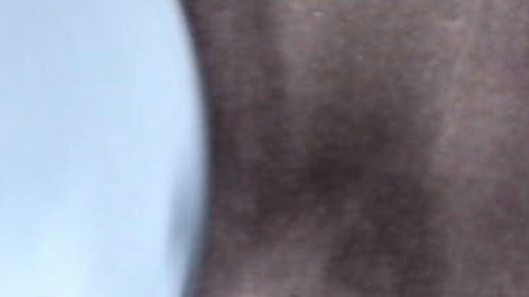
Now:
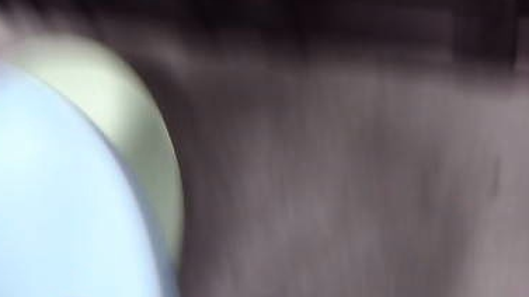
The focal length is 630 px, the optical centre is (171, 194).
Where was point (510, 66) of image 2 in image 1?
out of view
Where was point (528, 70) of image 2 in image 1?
out of view
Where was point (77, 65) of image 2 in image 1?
out of view
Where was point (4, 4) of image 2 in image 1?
out of view
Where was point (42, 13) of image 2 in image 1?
out of view
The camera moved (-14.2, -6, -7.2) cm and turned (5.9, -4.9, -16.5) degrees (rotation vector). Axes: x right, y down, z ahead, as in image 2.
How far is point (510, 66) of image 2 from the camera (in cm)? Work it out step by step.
Same point in image 1: out of view, so can't triangulate
Estimated depth ≈ 26.7 cm
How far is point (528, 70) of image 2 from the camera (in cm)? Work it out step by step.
Same point in image 1: out of view, so can't triangulate
Estimated depth ≈ 26.5 cm
